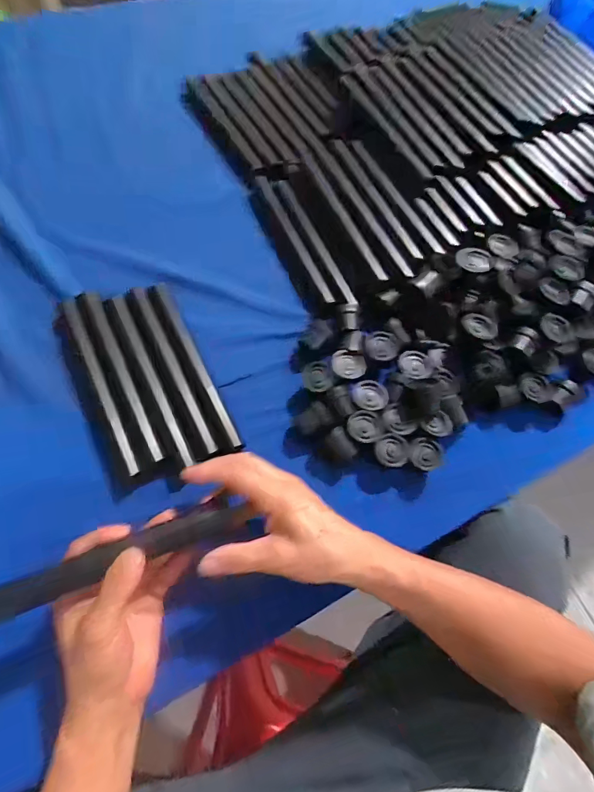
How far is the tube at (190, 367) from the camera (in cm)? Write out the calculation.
Endpoints: (153, 286), (237, 451)
True span ~ 20.9 cm
Apparent span = sqrt((237 - 153)**2 + (451 - 286)**2) = 185 px
Focal length ~ 400 px
Distance = focal length * true span / apparent span = 400 * 20.9 / 185 = 45.2 cm
